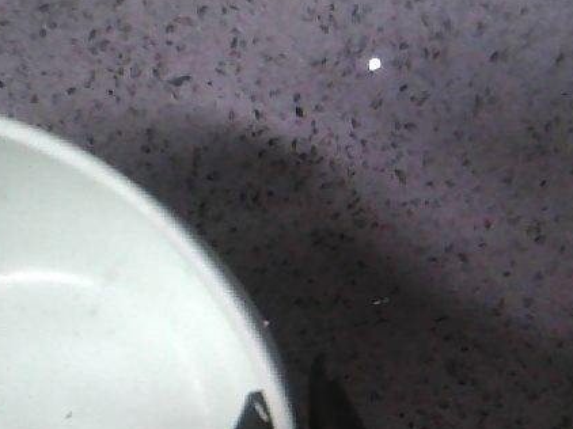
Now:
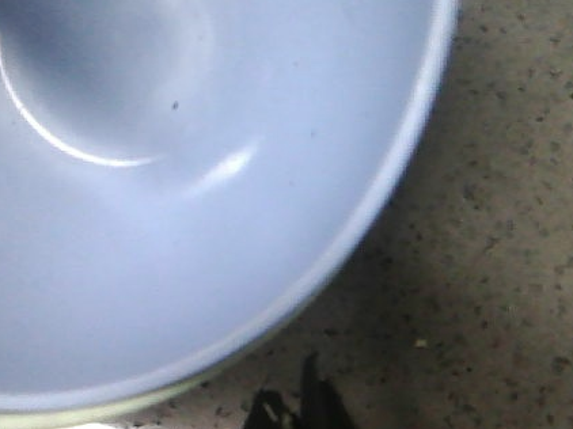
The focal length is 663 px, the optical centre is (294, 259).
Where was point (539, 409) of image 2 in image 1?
out of view
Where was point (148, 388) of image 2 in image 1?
out of view
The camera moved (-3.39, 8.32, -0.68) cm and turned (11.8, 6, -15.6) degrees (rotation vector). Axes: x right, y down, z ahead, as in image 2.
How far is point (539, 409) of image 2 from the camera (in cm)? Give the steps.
Same point in image 1: out of view, so can't triangulate
Estimated depth ≈ 14.6 cm
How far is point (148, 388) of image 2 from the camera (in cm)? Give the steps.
Same point in image 1: out of view, so can't triangulate
Estimated depth ≈ 9.6 cm
